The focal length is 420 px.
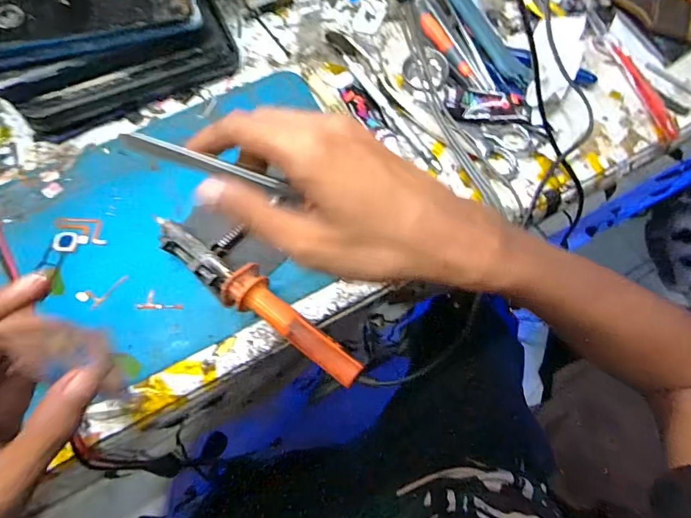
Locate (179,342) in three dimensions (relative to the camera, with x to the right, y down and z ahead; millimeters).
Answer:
(-120, 61, 325)

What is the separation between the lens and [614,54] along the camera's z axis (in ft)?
1.244

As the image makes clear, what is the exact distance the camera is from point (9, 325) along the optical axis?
0.656 ft

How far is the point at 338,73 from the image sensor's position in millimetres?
385

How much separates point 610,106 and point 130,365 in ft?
1.490

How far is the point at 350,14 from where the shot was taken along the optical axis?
0.411m

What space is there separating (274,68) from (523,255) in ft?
0.986

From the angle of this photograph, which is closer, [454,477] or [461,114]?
[461,114]

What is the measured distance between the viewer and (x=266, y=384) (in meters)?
0.398

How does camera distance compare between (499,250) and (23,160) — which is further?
(23,160)

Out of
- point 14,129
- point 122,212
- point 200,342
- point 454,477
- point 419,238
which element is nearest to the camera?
point 419,238

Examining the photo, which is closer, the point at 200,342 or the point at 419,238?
the point at 419,238

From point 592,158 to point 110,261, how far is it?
1.329 ft

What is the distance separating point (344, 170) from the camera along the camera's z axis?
0.594ft

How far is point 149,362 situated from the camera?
0.321 m

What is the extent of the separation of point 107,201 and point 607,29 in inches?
18.76

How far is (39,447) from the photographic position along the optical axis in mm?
192

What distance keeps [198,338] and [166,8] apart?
0.796 ft

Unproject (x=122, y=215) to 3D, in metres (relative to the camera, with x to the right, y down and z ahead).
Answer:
(-0.175, -0.035, 0.357)

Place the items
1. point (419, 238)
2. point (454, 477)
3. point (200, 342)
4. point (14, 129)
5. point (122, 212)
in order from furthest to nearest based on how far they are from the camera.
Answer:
point (454, 477)
point (14, 129)
point (122, 212)
point (200, 342)
point (419, 238)

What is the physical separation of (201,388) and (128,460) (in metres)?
0.121

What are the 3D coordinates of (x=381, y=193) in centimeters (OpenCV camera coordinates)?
(1.6, -2.9, 18.4)

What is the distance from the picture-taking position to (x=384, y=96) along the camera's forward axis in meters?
0.367
